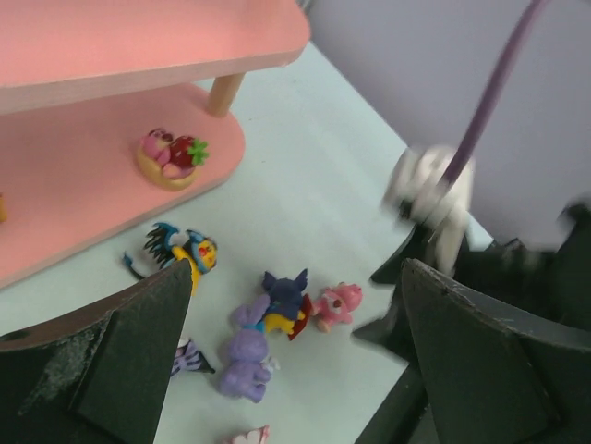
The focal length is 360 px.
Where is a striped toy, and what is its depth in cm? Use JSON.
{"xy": [191, 355], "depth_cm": 27.8}
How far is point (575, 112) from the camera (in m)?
0.63
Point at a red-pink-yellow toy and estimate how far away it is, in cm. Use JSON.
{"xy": [171, 157], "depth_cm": 34.0}
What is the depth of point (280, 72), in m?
0.66
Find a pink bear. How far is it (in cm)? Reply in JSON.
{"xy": [337, 303], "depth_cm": 38.4}
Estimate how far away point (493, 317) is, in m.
0.09
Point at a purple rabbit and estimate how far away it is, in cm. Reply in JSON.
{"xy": [245, 355], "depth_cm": 29.8}
